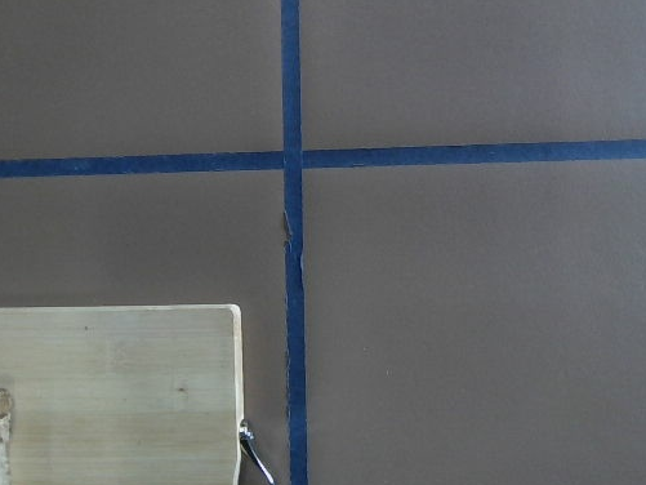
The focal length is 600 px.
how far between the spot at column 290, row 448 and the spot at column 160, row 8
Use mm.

257 mm

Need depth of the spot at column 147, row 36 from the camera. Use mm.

339 mm

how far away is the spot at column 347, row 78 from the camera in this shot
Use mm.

329 mm

